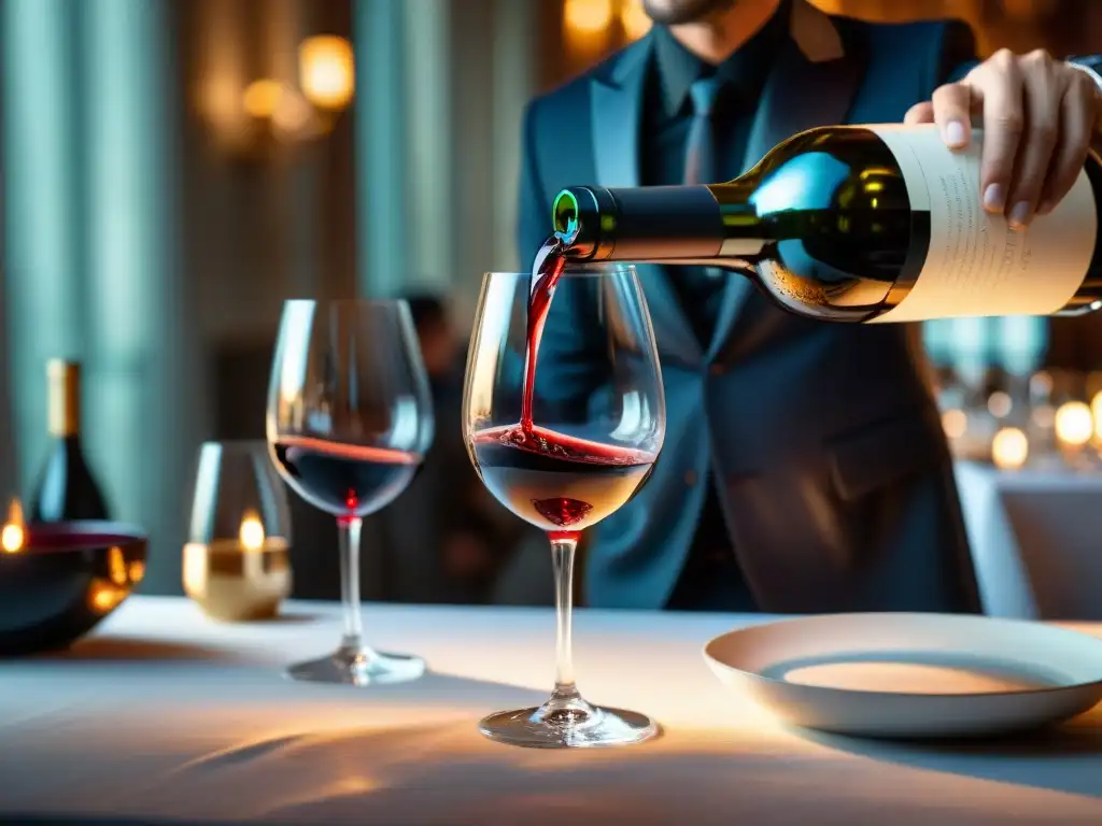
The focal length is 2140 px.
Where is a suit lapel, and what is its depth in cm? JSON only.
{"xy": [625, 173], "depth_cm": 201.7}
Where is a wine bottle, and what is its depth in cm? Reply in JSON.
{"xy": [65, 455], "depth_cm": 189.4}
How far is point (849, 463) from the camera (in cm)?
207.3
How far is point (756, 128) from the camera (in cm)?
201.3
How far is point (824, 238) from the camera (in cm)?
142.5
